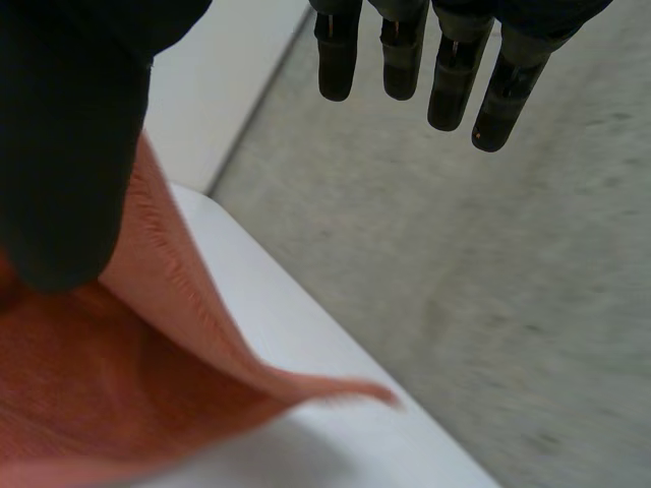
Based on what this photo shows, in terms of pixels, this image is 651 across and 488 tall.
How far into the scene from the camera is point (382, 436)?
1.301 feet

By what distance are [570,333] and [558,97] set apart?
0.967 feet

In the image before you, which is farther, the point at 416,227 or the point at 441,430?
the point at 416,227

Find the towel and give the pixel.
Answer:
(103, 408)

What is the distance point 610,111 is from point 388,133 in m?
0.302

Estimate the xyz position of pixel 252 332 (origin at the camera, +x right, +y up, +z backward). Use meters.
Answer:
(-0.075, -0.100, -0.436)

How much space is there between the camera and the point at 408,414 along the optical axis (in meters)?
0.479

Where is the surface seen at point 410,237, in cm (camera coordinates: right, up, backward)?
(13.0, 0.5, -59.2)

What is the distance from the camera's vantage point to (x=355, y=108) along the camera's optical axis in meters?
0.716

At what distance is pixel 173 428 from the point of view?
0.254 m

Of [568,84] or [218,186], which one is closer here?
[568,84]

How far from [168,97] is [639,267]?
2.583 feet

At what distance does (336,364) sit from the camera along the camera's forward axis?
487 mm

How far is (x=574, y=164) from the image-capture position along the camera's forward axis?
18.79 inches

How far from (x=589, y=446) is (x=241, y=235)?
0.610m

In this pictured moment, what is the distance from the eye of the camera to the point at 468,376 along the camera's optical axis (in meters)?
0.497

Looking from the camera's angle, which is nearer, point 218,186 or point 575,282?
point 575,282

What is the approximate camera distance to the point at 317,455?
1.030 ft
